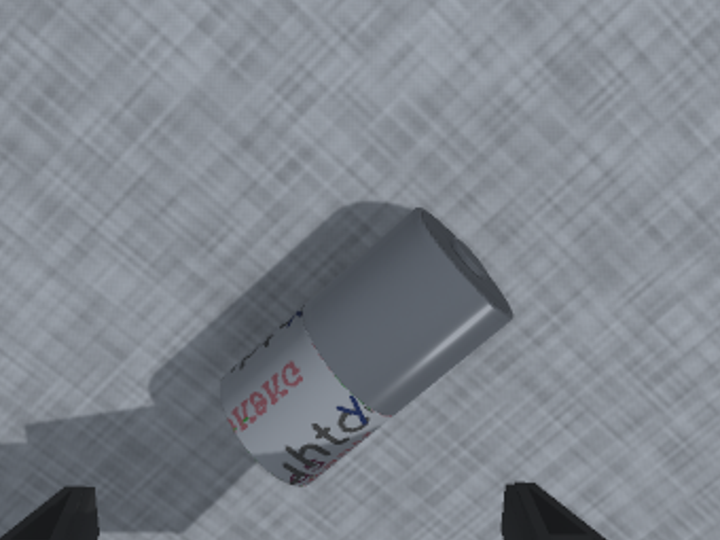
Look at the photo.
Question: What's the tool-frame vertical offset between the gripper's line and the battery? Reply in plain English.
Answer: In the wrist camera image, the vertical offset of the battery from the gripper's pointing line is 1.5 cm up.

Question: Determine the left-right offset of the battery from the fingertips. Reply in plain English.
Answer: The left/right displacement of the battery relative to the tool tip is 1.1 cm to the right.

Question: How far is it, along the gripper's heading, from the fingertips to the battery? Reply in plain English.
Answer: For the fingertips to be even with the battery, the arm must advance 2.0 cm.

